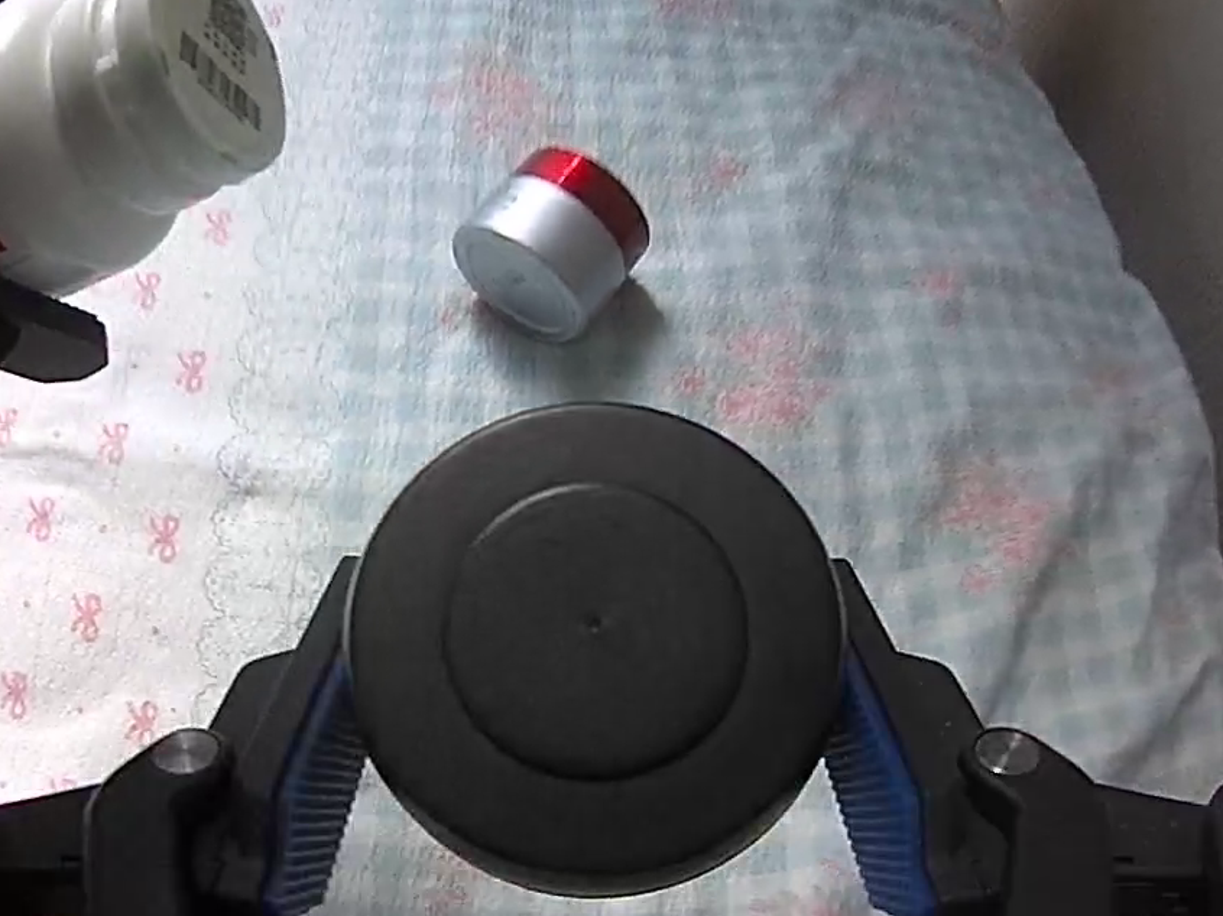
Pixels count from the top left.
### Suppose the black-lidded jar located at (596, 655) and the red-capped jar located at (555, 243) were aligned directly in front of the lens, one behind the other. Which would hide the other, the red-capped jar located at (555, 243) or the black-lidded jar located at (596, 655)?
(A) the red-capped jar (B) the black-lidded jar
B

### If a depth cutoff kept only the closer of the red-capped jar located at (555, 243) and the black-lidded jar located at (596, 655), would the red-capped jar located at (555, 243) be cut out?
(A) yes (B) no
A

